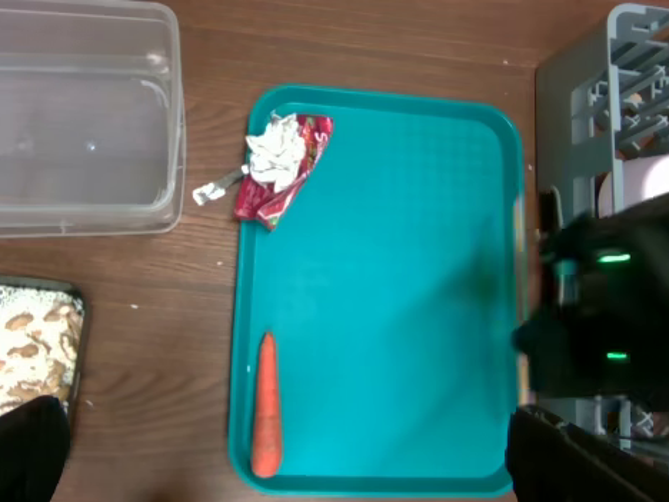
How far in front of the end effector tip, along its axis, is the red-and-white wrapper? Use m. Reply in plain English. Roughly 0.364 m ahead of the tips.
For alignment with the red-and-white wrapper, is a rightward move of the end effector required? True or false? false
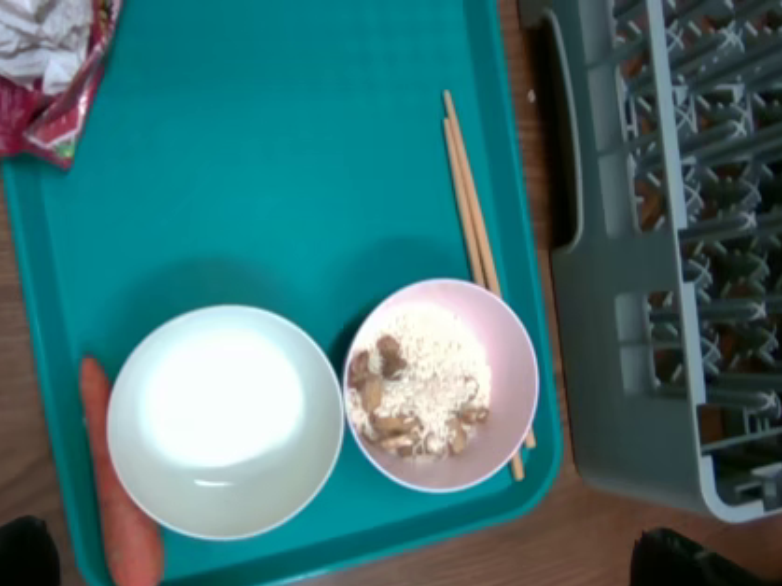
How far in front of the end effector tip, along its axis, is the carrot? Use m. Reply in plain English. Roughly 0.164 m ahead of the tips.
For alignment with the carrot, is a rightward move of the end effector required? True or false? false
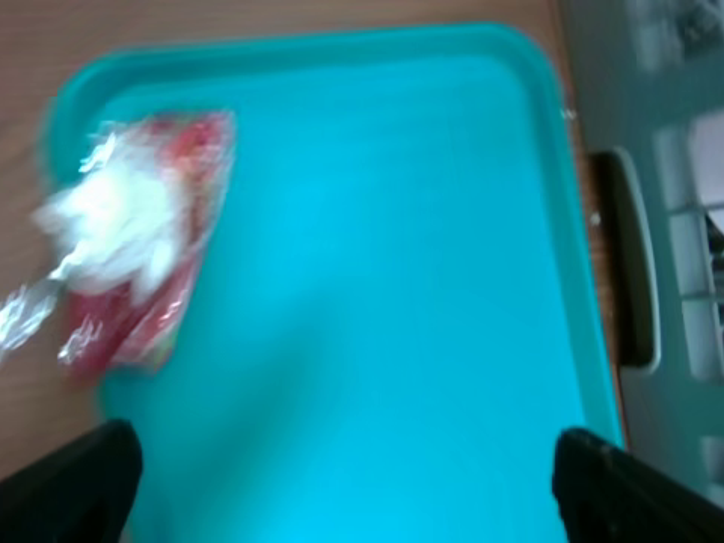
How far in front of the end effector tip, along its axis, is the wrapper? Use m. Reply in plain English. Roughly 0.145 m ahead of the tips.
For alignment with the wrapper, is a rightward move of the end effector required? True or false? false
